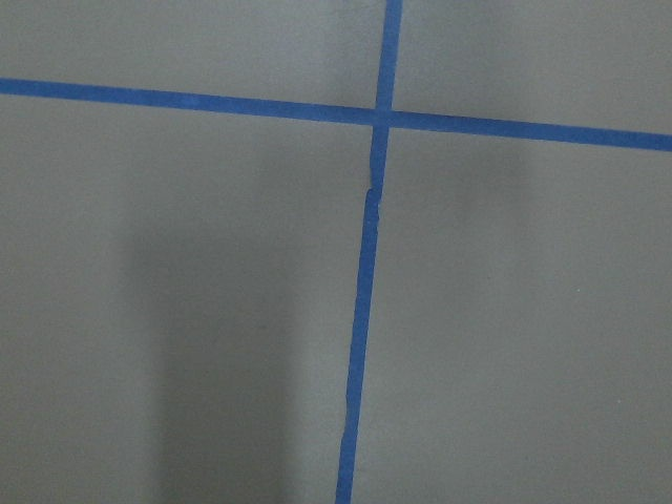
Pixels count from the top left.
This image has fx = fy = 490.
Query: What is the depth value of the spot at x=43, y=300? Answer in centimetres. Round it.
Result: 32 centimetres
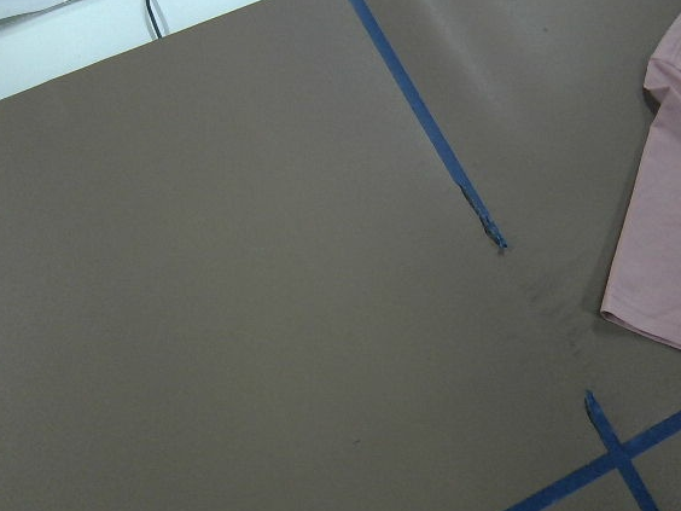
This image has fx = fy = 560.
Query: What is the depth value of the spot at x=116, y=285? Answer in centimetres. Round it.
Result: 38 centimetres
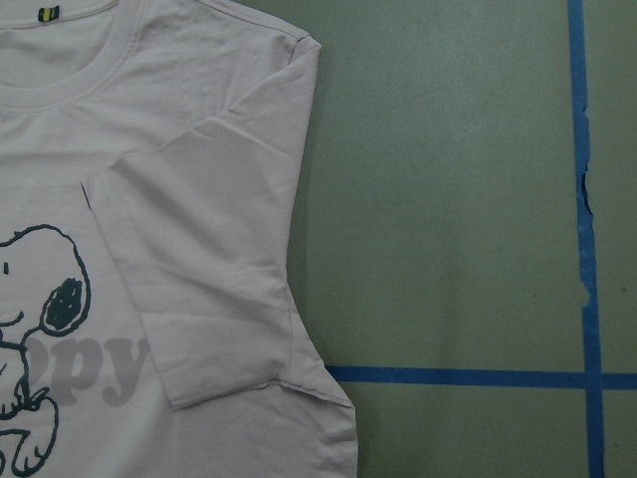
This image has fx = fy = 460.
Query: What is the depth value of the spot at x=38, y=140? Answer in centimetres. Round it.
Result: 34 centimetres
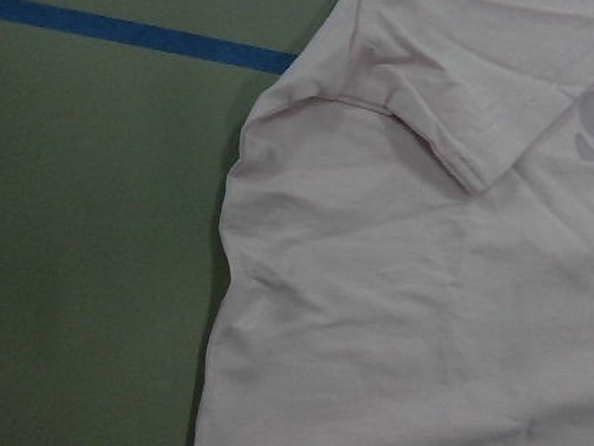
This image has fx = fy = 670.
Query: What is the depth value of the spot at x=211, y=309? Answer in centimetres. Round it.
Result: 27 centimetres
